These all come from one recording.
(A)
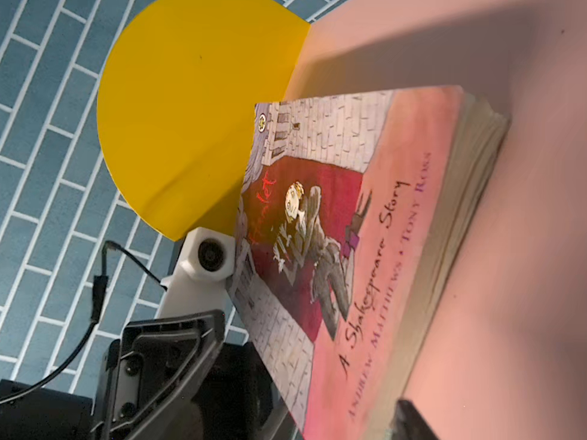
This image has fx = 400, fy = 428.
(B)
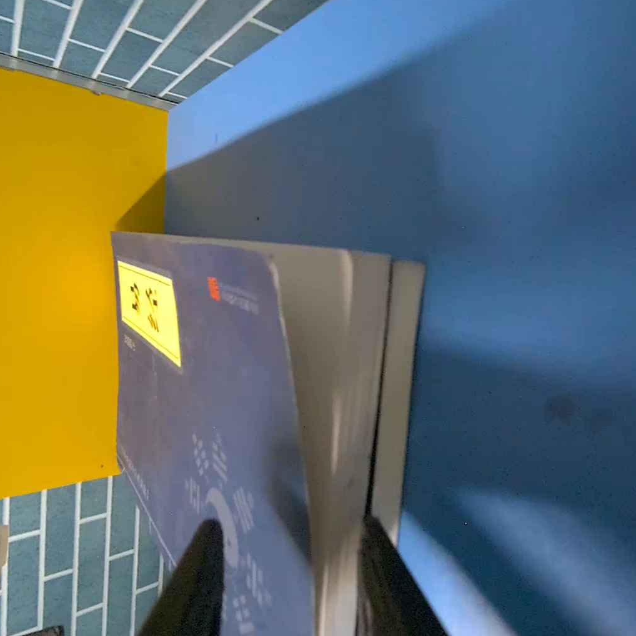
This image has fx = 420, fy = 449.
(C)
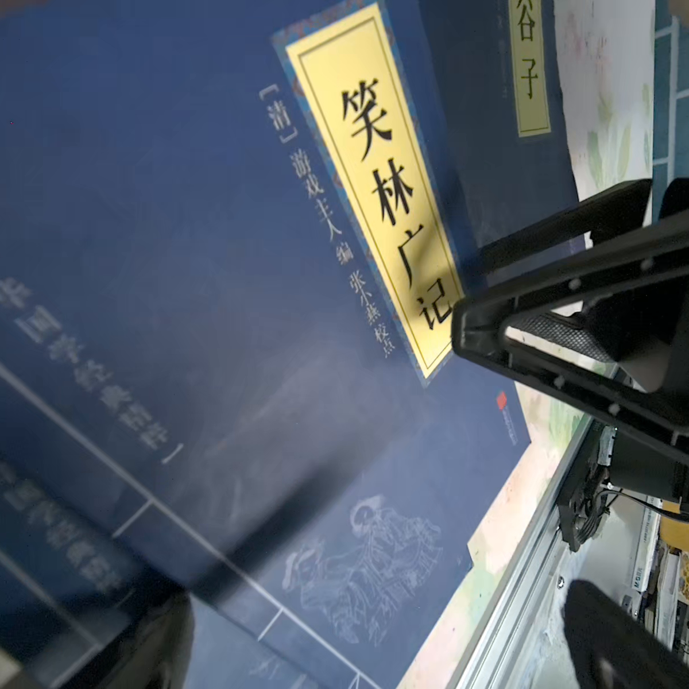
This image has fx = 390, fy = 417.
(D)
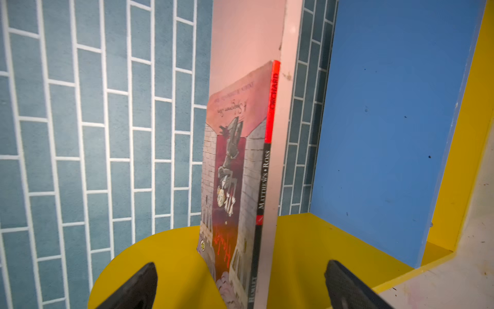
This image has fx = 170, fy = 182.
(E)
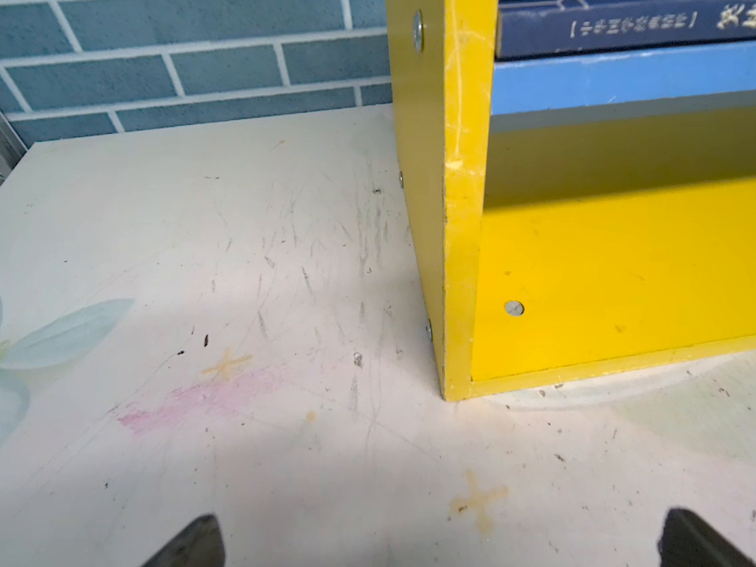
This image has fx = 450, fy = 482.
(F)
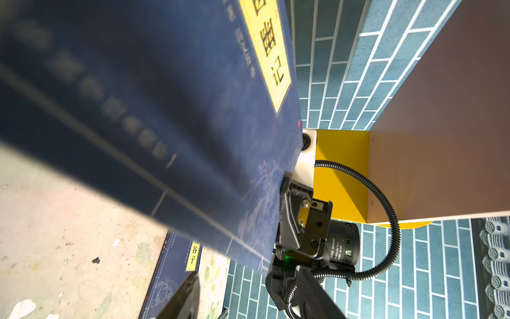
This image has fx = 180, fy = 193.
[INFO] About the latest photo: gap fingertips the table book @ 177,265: 378 mm
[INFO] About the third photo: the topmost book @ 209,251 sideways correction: 38 mm left
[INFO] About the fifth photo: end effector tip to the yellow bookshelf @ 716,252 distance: 229 mm
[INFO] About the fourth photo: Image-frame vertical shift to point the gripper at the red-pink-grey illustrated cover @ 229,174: up
